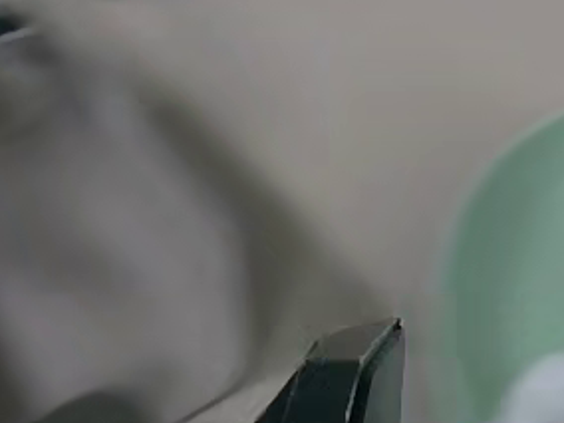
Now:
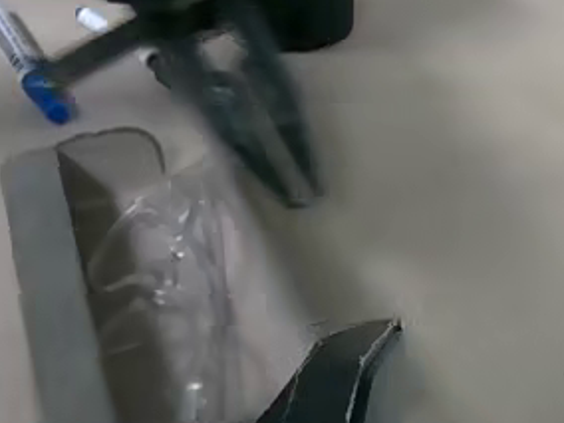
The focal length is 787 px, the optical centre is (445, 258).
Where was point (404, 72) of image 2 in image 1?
[264, 2]
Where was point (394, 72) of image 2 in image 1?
[253, 3]
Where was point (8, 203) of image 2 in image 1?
out of view
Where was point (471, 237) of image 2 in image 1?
[331, 181]
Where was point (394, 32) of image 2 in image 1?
out of view
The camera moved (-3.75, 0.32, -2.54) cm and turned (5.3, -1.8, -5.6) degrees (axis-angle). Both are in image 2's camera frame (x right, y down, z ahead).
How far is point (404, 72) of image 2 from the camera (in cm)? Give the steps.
Same point in image 1: (264, 2)
Lens distortion: small
Corrected for the turn = (264, 2) rotated by (-5.3, 1.8, 5.6) degrees = (316, 67)
Parallax in x = 316 - 404 = -88 px
Pixels from centre = 316 - 445 = -129 px
Depth = (focal length × move right - pixels from centre × move ahead) / parallax = (787 × (-3.75) - (-129) × (-2.54)) / (-88) = (-2951.25 - 327.66) / (-88) = -3278.91 / (-88) = 37.3 cm
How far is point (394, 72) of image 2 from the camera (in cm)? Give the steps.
Same point in image 1: (253, 3)
Lens distortion: small
Corrected for the turn = (253, 3) rotated by (-5.3, 1.8, 5.6) degrees = (305, 67)
Parallax in x = 305 - 394 = -89 px
Pixels from centre = 305 - 445 = -140 px
Depth = (focal length × move right - pixels from centre × move ahead) / parallax = (787 × (-3.75) - (-140) × (-2.54)) / (-89) = (-2951.25 - 355.6) / (-89) = -3306.85 / (-89) = 37.2 cm
